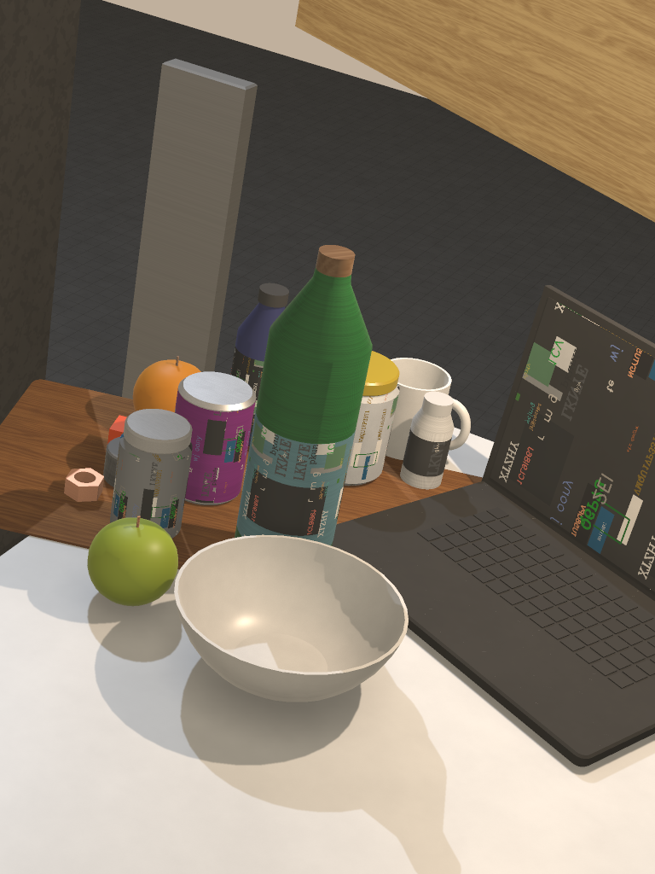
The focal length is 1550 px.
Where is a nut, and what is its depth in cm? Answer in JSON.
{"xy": [84, 485], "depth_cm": 145.0}
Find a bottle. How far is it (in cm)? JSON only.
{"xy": [307, 408], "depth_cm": 129.0}
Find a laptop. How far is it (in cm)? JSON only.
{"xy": [546, 542], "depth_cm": 151.0}
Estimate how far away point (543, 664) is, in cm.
133.3
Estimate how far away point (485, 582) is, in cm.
143.0
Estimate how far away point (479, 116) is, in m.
5.879
